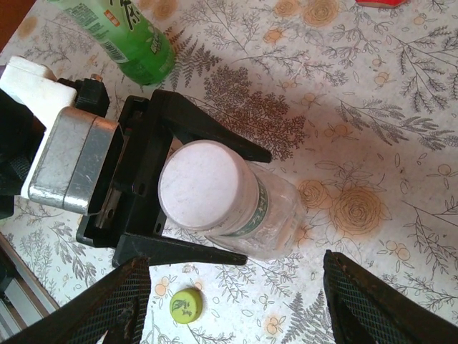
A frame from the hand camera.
Give the end-effector-frame move to the green bottle at column 132, row 39, all three parts.
(A) right by 4.2 in, down by 2.6 in, forward by 9.9 in
(B) left by 4.2 in, up by 2.6 in, forward by 9.9 in
(C) left by 4.2 in, down by 2.6 in, forward by 9.9 in
(D) right by 4.2 in, up by 2.6 in, forward by 9.9 in
Answer:
(B)
Measure how far the yellow-green cap at column 186, row 307 sits above or below the gripper's centerline in the wrist view.
(A) down by 6.1 in
(B) up by 6.1 in
Answer:
(A)
Is the yellow-green cap at column 186, row 307 further left than the gripper is?
(A) Yes
(B) No
Answer:
(A)
Right or left: which way to slide the gripper toward the white cap at column 206, row 185?
(A) right
(B) left
Answer:
(B)
